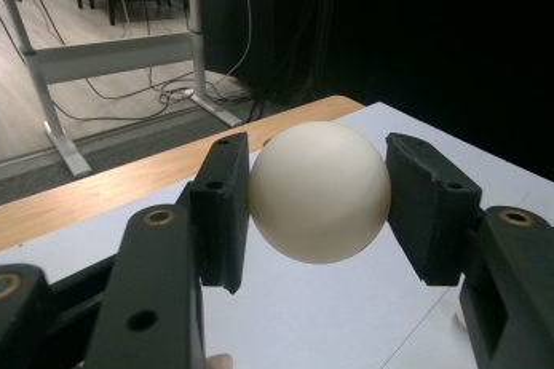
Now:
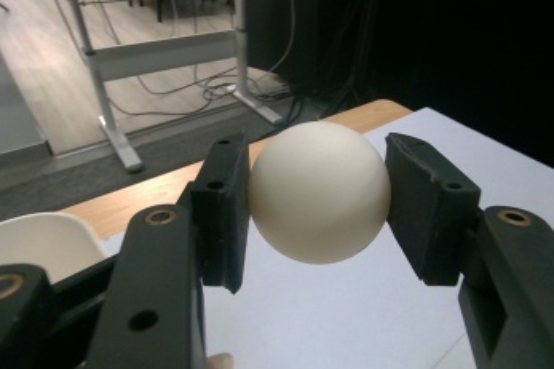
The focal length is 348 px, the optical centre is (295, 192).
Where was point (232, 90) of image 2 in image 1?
[189, 94]
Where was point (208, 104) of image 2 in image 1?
[164, 109]
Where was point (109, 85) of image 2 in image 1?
[54, 89]
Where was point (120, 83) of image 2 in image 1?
[67, 87]
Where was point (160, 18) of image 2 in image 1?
[113, 21]
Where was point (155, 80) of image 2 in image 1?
[107, 84]
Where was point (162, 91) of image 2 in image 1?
[114, 96]
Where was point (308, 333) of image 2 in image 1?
[249, 337]
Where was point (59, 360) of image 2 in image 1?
on the gripper
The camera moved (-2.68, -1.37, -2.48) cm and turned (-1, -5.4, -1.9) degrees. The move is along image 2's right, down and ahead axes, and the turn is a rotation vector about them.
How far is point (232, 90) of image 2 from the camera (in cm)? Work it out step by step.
Match in image 1: (189, 94)
Lens distortion: small
Corrected for the turn = (189, 94) rotated by (1, 5.4, 1.9) degrees = (227, 87)
Disparity in x = 227 − 232 = -5 px, too small to triangulate
Depth ≈ 230.3 cm
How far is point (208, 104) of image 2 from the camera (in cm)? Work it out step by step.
Match in image 1: (164, 109)
Lens distortion: small
Corrected for the turn = (164, 109) rotated by (1, 5.4, 1.9) degrees = (203, 101)
Disparity in x = 203 − 208 = -5 px, too small to triangulate
Depth ≈ 216.4 cm
